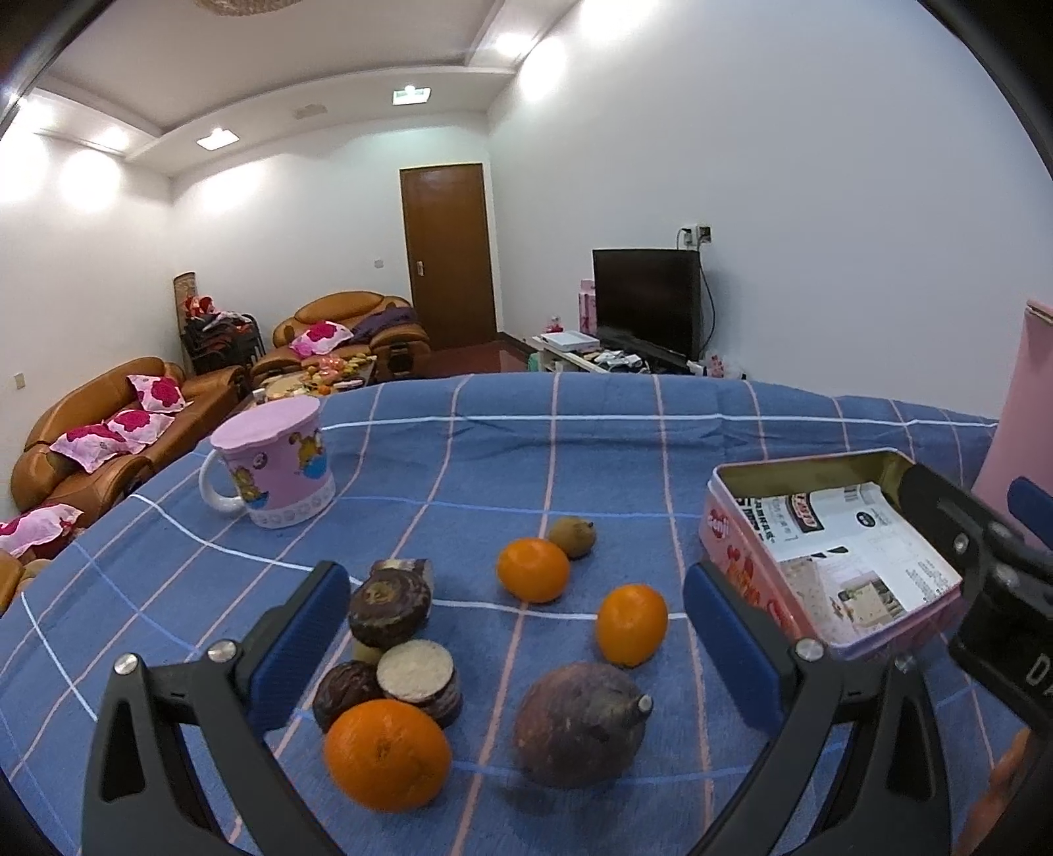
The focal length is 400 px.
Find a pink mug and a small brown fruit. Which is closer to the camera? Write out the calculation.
Pink mug: at (280, 471), depth ≈ 26.8 cm
Small brown fruit: at (573, 536), depth ≈ 23.3 cm
Depths: 23.3 < 26.8
Closer: small brown fruit
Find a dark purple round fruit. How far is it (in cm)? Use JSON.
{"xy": [577, 723], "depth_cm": 10.7}
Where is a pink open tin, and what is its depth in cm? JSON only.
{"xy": [776, 567], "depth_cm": 14.9}
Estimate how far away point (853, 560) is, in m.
0.19
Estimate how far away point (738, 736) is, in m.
0.12
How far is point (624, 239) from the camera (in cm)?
190.4
